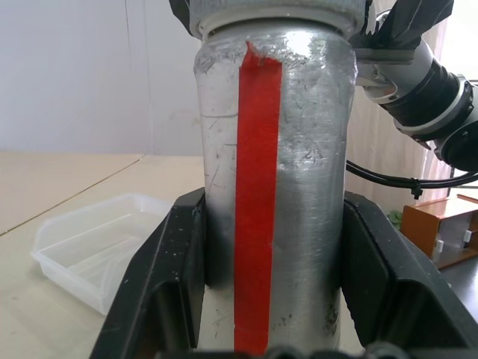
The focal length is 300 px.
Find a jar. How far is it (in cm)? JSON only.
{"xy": [272, 187], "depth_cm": 6.9}
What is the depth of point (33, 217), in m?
0.314
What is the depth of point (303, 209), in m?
0.070
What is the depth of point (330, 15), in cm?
6.6
